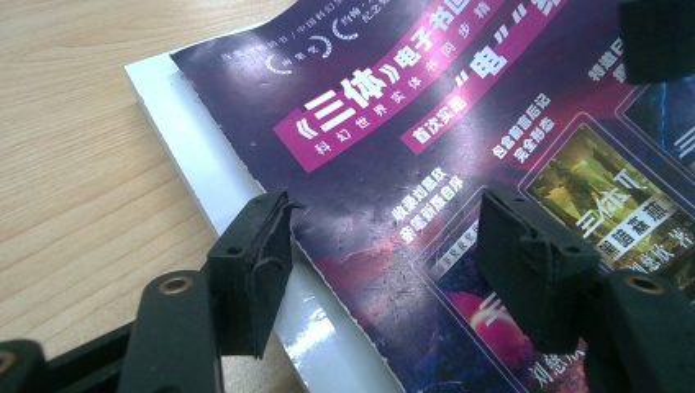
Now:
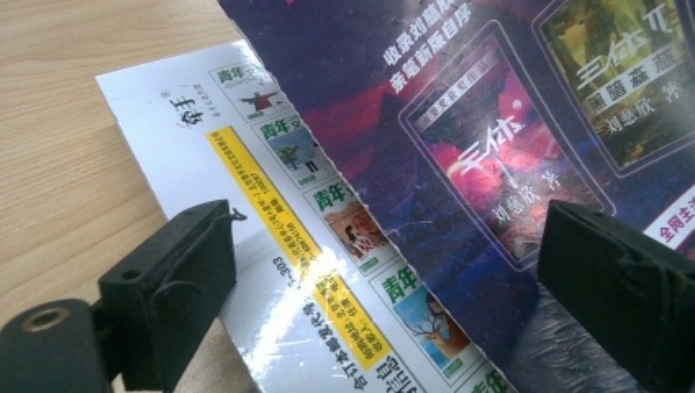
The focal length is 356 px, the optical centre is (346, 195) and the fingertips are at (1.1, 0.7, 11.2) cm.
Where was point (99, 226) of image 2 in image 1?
[125, 191]
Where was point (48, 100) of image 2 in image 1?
[76, 82]
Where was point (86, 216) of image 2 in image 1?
[113, 182]
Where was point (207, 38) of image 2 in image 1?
[221, 24]
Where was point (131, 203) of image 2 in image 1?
[153, 172]
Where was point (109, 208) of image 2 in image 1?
[133, 176]
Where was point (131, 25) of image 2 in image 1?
[150, 14]
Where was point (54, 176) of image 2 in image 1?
[85, 147]
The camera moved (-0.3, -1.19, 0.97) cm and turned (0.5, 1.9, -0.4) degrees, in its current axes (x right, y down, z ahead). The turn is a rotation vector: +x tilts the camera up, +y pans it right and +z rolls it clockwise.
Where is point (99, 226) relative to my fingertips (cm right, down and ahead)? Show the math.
Same point in image 1: (125, 191)
Lens distortion: small
With the camera's turn undone = (125, 191) rotated by (-0.5, -1.9, 0.4) degrees = (108, 192)
Disparity in y = 192 − 226 = -34 px
Pixels from centre = 192 − 195 = -3 px
Depth = (focal length × move down − pixels from centre × move ahead) / disparity = (356 × (-1.19) − (-3) × 0.97) / (-34) = (-423.64 − (-2.91)) / (-34) = -420.73 / (-34) = 12.4 cm
Right of the camera = (x − centre x) × depth / focal length = (99 − 346) × 12.4 / 356 = -8.6 cm
Down from the camera = (y − centre y) × depth / focal length = (226 − 195) × 12.4 / 356 = 1.1 cm
From the fingertips = (right, down, depth) − fingertips = (-8.6, 1.1, 12.4) − (1.1, 0.7, 11.2) = (-9.7, 0.4, 1.2) cm
Is that point where the fingertips would close? no
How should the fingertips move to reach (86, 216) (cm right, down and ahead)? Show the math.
Same point in image 1: (113, 182)
Lens distortion: small
With the camera's turn undone = (113, 182) rotated by (-0.5, -1.9, 0.4) degrees = (96, 183)
Disparity in y = 183 − 216 = -33 px
Pixels from centre = 183 − 195 = -12 px
Depth = (focal length × move down − pixels from centre × move ahead) / disparity = (356 × (-1.19) − (-12) × 0.97) / (-33) = (-423.64 − (-11.64)) / (-33) = -412 / (-33) = 12.5 cm
Right of the camera = (x − centre x) × depth / focal length = (86 − 346) × 12.5 / 356 = -9.1 cm
Down from the camera = (y − centre y) × depth / focal length = (216 − 195) × 12.5 / 356 = 0.7 cm
From the fingertips = (right, down, depth) − fingertips = (-9.1, 0.7, 12.5) − (1.1, 0.7, 11.2) = (-10.2, 0.0, 1.3) cm
Is that point where the fingertips would close? no
